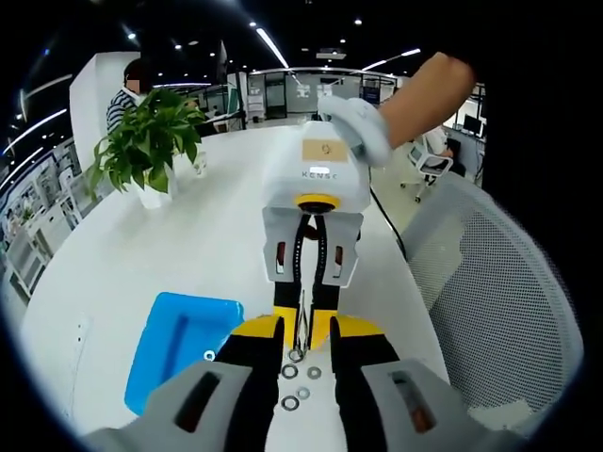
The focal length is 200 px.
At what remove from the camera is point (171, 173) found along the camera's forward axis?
454mm

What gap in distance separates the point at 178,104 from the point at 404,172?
2946 mm

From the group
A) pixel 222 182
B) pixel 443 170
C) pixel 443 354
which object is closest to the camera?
pixel 443 354

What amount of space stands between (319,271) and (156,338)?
21.6 cm

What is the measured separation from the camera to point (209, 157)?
33.12 inches

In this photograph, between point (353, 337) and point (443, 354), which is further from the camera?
point (443, 354)

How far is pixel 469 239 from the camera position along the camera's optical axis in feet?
0.708

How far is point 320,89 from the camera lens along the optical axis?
5050 millimetres

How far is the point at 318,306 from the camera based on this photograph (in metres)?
0.159

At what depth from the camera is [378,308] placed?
238mm

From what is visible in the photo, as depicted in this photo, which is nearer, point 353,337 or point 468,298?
point 353,337

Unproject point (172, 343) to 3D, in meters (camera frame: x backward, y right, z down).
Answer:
(-0.182, -0.172, 0.151)

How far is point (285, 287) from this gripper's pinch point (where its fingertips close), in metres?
0.051

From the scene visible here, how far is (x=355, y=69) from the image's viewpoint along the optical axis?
4583 millimetres

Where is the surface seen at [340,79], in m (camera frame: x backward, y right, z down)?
(-4.810, 1.073, -4.510)

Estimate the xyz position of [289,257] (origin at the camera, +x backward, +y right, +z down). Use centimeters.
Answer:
(-16.4, -1.3, 2.6)

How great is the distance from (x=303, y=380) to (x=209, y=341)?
12.3 centimetres

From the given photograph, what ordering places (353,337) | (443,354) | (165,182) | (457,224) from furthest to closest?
(165,182) → (457,224) → (443,354) → (353,337)

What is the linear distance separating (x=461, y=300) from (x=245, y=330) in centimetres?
28.0

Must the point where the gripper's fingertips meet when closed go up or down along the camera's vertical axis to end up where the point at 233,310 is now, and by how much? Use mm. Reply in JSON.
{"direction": "down", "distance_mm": 33}

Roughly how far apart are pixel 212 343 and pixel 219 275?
117 mm

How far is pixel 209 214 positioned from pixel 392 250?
402 millimetres

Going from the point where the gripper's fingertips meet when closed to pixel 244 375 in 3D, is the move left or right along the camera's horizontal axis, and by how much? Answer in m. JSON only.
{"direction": "left", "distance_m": 0.024}

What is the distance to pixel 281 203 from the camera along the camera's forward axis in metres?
0.127

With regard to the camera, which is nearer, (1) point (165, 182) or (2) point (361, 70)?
(1) point (165, 182)

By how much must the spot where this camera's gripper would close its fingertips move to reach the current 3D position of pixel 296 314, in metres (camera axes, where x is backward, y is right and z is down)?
(-0.044, -0.011, 0.016)

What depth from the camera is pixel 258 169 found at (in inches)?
25.72
